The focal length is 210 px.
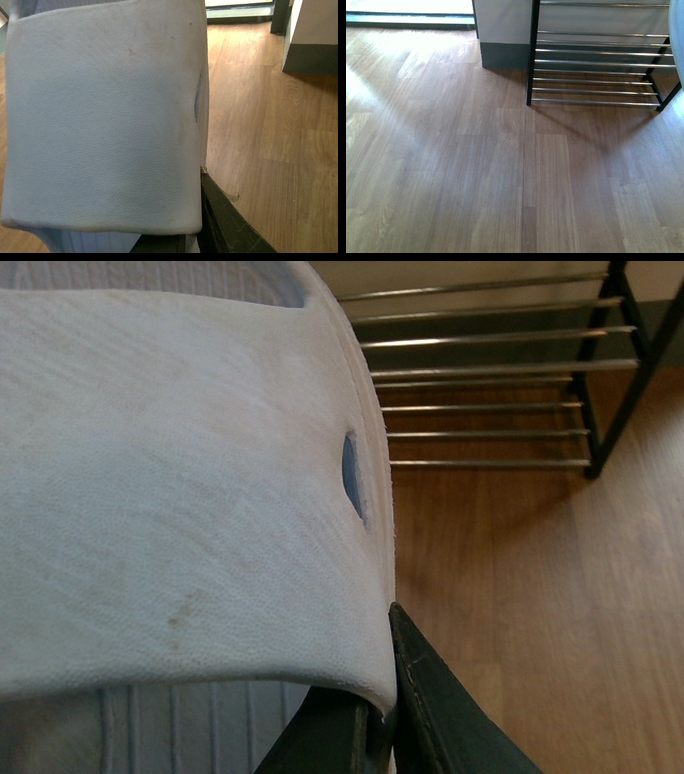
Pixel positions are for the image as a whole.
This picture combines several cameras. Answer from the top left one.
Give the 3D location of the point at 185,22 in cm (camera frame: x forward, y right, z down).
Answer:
(7.0, 0.6, -3.6)

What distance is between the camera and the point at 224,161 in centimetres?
54.2

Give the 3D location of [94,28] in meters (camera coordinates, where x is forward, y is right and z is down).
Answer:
(0.064, -0.023, -0.031)

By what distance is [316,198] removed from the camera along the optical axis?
1.498ft

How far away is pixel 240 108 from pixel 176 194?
0.603 m

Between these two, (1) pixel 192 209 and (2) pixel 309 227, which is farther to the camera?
(2) pixel 309 227

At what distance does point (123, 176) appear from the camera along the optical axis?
6.0 cm

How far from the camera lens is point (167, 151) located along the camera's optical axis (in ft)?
0.211

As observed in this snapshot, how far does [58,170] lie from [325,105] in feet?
2.286

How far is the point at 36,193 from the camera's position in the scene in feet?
0.207

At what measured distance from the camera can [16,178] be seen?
67 millimetres

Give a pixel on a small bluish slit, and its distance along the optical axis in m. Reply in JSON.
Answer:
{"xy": [197, 103], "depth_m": 0.075}

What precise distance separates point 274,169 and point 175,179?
1.689 ft

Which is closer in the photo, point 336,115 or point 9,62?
point 9,62

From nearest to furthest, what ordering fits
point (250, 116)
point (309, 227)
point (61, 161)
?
point (61, 161)
point (309, 227)
point (250, 116)

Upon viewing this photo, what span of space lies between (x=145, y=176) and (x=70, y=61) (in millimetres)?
42

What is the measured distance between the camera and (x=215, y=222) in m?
0.065

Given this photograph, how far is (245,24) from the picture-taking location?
85.5 cm
